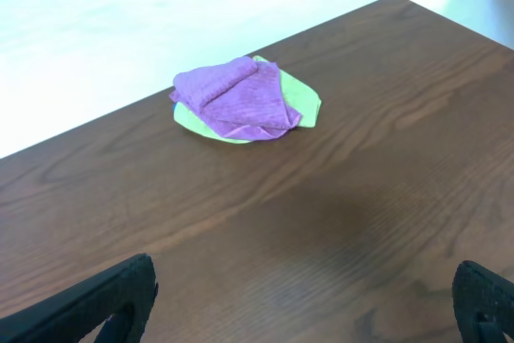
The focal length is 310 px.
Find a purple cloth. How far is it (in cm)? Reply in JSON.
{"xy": [229, 91], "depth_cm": 45.5}
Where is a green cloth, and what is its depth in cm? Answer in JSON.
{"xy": [301, 98], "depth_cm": 48.4}
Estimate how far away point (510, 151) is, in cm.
40.4
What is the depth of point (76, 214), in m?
0.44
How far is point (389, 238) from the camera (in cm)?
35.4
